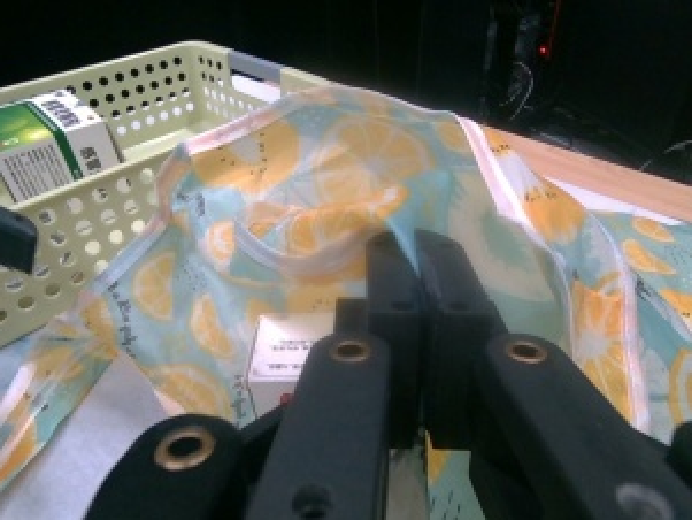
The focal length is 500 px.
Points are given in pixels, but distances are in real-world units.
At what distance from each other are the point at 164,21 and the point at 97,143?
994mm

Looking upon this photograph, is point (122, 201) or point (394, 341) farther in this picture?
point (122, 201)

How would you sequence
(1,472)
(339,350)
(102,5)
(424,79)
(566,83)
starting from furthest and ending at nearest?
(566,83), (424,79), (102,5), (1,472), (339,350)

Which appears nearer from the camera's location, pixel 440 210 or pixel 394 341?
pixel 394 341

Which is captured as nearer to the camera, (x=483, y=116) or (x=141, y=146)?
(x=141, y=146)

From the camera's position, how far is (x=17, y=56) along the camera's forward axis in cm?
94.8

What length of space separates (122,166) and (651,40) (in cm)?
172.0

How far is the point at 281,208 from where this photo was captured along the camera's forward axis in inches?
5.90

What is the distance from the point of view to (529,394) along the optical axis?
6.2 centimetres

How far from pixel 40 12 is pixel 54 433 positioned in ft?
3.274

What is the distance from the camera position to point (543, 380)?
2.52 inches

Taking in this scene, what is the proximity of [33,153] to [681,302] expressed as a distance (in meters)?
0.414

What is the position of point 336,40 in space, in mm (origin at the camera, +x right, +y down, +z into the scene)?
(-27, -696, 1579)

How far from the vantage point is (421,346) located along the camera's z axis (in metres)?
0.083

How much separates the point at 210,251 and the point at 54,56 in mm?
1074

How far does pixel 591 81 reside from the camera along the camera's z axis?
1.735 meters

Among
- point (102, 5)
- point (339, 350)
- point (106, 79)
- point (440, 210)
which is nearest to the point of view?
point (339, 350)

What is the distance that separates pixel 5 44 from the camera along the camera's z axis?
925 millimetres

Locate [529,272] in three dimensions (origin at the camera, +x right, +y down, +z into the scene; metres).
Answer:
(0.042, 0.003, 0.112)

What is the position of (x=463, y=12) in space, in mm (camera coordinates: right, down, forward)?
(344, -723, 1436)

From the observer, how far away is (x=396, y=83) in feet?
5.123

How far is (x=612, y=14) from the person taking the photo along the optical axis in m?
1.585

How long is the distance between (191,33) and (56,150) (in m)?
1.065
